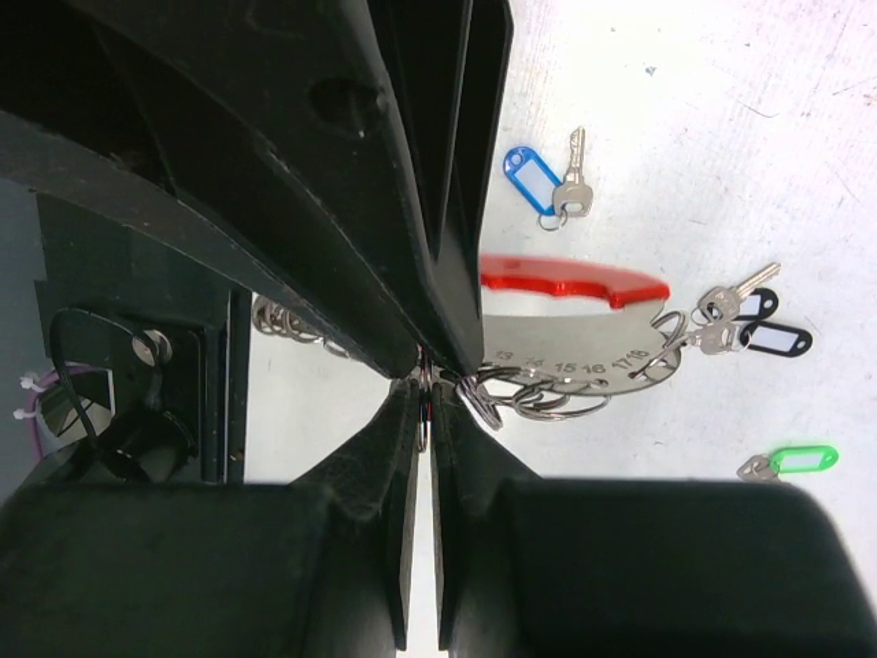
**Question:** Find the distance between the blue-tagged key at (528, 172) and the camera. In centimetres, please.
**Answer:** 32.9

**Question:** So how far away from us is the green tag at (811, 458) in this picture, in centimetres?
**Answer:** 39.3

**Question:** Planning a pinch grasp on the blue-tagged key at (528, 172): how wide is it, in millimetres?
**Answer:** 22

